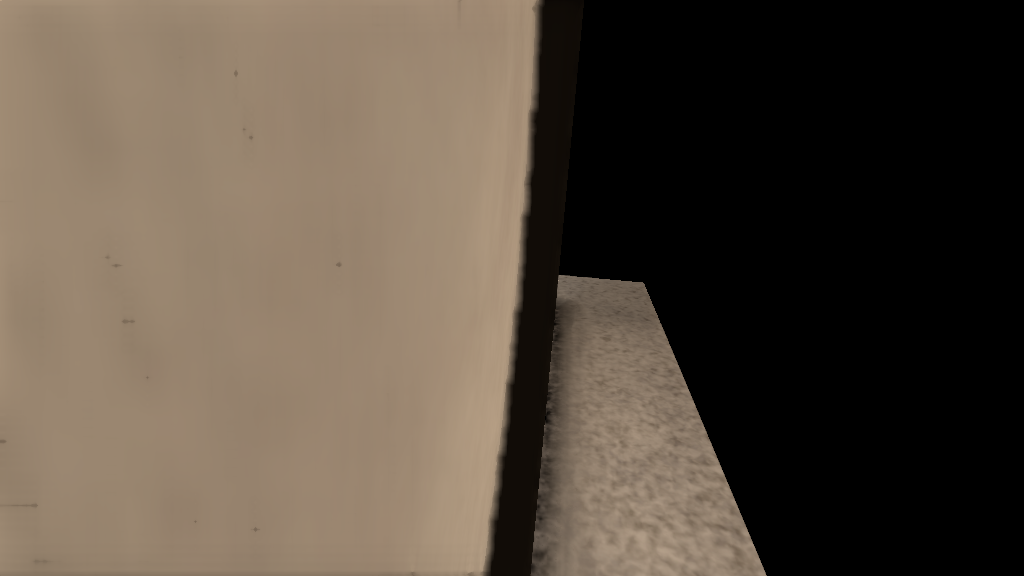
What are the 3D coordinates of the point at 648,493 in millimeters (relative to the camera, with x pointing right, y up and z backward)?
(504, -758, -1829)

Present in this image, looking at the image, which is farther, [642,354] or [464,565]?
[642,354]

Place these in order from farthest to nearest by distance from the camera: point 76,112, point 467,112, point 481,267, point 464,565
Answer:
point 464,565 > point 481,267 > point 467,112 > point 76,112

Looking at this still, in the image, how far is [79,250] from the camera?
85 millimetres

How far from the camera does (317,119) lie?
0.159 m

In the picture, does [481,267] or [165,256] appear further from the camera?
[481,267]

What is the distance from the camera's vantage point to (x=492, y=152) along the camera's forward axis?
0.524m

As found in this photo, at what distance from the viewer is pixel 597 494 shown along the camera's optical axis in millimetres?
1809

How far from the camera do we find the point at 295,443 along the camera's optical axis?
0.541 ft

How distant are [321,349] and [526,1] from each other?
2.251 feet

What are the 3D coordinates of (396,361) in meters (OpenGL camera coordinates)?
(-0.062, -0.039, -0.264)

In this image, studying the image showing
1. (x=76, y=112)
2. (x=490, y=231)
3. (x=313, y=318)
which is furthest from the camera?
(x=490, y=231)

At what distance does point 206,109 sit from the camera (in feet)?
0.364

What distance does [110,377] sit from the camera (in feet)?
0.305

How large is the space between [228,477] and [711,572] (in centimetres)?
175.7

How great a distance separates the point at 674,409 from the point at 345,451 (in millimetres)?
2382

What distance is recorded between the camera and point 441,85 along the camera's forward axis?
302 mm

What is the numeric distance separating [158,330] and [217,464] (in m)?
0.043

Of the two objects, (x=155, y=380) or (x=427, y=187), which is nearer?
(x=155, y=380)

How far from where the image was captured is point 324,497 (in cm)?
19.1

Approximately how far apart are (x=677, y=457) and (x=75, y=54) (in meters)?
2.218

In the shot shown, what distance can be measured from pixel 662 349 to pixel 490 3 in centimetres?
278.6

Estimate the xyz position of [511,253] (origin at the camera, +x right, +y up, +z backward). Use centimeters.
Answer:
(-0.1, 5.8, -82.6)
